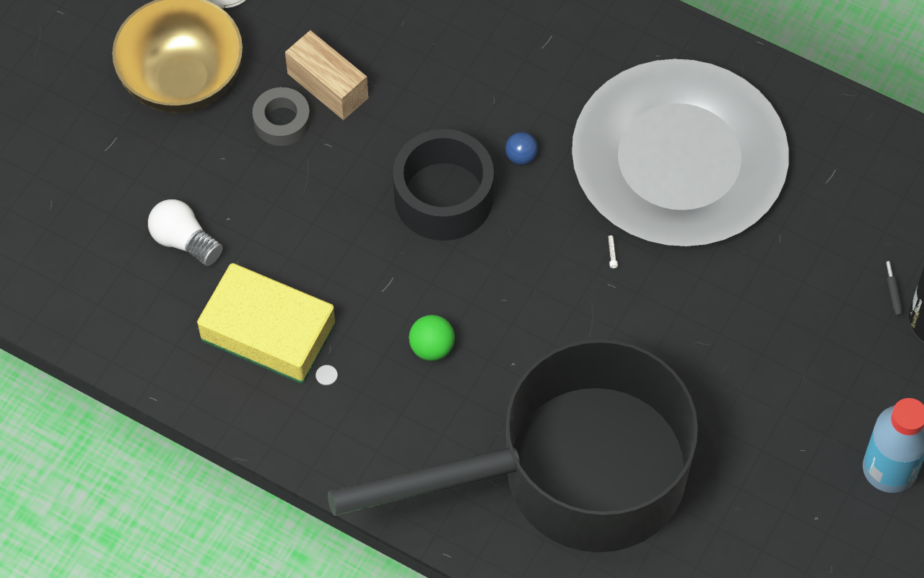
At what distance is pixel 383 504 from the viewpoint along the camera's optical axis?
7.591 feet

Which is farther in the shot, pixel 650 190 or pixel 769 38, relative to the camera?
pixel 769 38

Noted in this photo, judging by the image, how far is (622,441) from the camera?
233.8 centimetres

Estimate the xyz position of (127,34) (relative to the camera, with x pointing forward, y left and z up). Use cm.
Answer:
(250.3, 33.0, 25.1)

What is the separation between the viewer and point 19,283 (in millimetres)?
2420

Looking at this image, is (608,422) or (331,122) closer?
(608,422)

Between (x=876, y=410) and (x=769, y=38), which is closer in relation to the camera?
(x=876, y=410)

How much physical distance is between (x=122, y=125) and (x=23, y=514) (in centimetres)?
66.4

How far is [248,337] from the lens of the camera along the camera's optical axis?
92.46 inches

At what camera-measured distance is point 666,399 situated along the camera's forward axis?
2315 millimetres

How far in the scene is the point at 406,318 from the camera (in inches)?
94.54

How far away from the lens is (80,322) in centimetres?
240.0

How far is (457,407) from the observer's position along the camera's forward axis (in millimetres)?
2358

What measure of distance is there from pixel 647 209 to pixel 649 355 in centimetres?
21.8

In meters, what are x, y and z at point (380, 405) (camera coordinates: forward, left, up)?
(2.360, 0.076, -0.108)

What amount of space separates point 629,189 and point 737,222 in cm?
11.0

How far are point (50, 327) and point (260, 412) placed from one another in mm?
220
